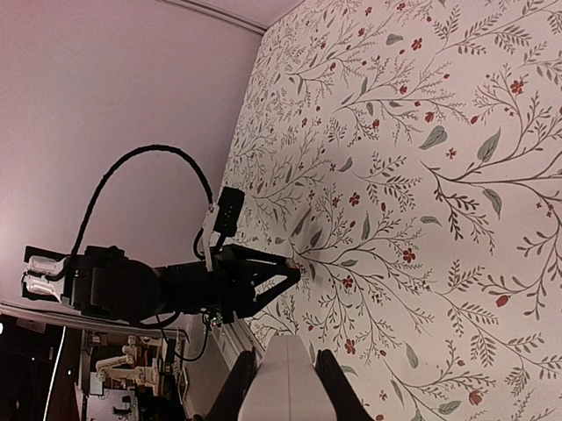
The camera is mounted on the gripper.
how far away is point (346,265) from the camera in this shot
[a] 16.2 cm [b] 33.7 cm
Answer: b
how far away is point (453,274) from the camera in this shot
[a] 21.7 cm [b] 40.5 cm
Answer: a
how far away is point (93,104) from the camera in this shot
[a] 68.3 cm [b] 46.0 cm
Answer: a
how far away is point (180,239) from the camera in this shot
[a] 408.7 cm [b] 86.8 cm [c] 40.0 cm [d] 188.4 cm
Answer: b
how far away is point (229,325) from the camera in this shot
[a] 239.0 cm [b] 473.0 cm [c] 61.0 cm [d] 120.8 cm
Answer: c
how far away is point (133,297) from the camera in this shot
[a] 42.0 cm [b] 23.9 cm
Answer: b
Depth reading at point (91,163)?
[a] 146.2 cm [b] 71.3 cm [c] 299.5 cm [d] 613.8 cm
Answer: b
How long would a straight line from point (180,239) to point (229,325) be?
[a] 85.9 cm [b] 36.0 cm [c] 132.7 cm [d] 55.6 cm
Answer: b
